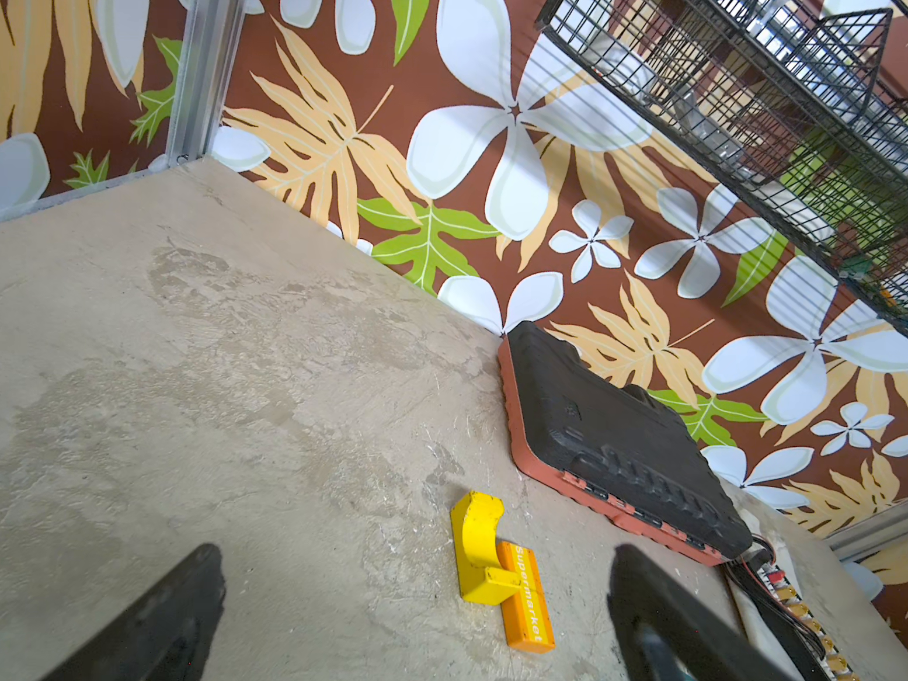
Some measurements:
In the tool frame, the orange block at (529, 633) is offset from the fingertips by 72mm right, 169mm down and 80mm forward.
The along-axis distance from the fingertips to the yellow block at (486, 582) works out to 91mm.
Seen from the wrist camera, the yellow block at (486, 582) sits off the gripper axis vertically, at 139mm down.
